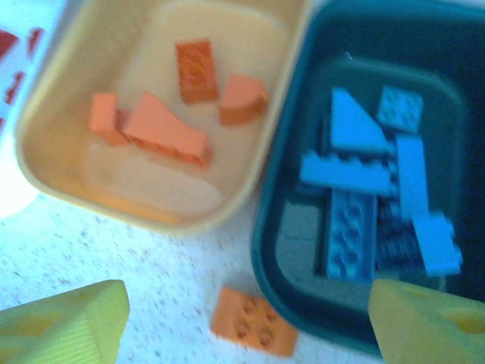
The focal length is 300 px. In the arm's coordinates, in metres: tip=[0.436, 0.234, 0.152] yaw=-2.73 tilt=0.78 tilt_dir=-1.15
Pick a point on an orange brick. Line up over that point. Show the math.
Orange brick: pixel (245, 320)
Spot straight below the gripper: (249, 288)
Offset right in the picture ≈ -0.003 m
Offset up in the picture ≈ -0.021 m
Picture right, in the arm's axes = (cos(yaw), sin(yaw)) = (cos(-2.73), sin(-2.73)) = (-0.916, -0.400)
Picture up, in the arm's axes = (-sin(yaw), cos(yaw)) = (0.400, -0.916)
Move = offset right × picture right + offset up × picture up = -0.003 × (-0.916, -0.400) + (-0.021) × (0.400, -0.916) = (-0.006, 0.020) m
Target = tip + move = (0.436, 0.234) + (-0.006, 0.020) = (0.430, 0.254) m
Distance to move = √((-0.006)² + 0.020²) = 0.021 m
Lined up before the move (within 0.02 m)? 0.021 ≥ 0.02, so no
